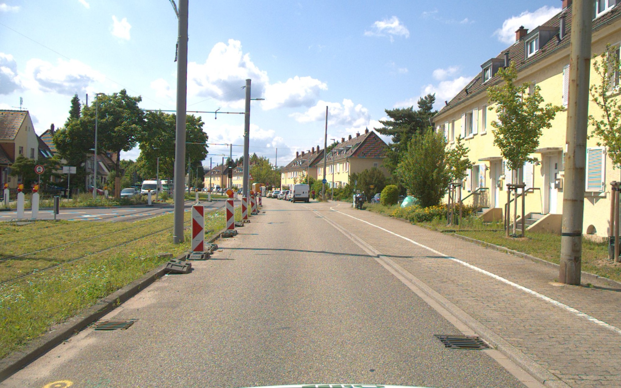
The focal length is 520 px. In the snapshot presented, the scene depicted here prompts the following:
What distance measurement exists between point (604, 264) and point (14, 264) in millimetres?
12365

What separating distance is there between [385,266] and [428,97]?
6809 cm

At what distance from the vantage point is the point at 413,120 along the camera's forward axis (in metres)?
75.4

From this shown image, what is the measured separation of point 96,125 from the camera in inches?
1640

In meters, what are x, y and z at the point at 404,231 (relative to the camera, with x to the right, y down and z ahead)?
(3.31, 1.44, 19.38)

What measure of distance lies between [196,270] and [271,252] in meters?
3.05

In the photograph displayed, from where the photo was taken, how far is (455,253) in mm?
13010

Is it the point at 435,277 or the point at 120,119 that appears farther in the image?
the point at 120,119

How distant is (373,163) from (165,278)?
6926cm

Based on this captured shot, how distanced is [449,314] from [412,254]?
5951 mm

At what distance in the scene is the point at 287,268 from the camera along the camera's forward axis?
10059mm

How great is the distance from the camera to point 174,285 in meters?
8.48

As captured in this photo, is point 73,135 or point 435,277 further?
point 73,135

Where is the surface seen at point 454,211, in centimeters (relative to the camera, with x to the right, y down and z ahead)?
(690, 100, 2590)

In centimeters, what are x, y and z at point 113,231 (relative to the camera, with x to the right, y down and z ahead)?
(-755, 144, 1951)

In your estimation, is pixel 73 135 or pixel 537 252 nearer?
pixel 537 252

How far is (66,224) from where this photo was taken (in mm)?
22181

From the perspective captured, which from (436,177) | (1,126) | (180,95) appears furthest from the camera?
(1,126)

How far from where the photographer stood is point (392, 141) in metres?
75.3

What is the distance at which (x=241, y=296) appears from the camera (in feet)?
24.7

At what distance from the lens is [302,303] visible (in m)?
7.03

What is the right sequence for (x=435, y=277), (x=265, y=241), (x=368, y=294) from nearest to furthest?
(x=368, y=294) < (x=435, y=277) < (x=265, y=241)

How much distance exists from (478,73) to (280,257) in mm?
27856
